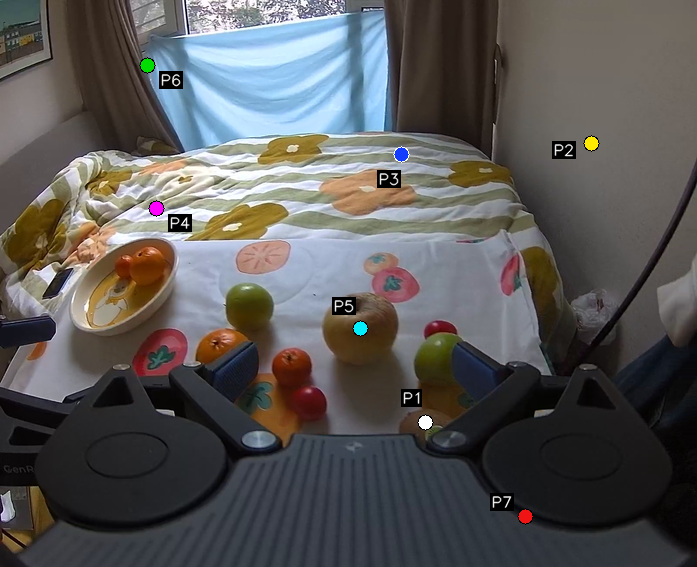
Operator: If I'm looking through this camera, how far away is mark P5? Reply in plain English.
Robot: Close to 0.284m.
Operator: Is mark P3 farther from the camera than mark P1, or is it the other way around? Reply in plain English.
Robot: Mark P3 is more distant.
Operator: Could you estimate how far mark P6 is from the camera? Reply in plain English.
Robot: It's 1.268m away.
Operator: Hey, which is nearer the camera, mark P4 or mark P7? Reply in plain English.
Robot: The nearer one is mark P7.
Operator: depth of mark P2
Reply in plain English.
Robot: 0.671m or so.
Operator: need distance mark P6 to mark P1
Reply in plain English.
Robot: That's roughly 2.011m.
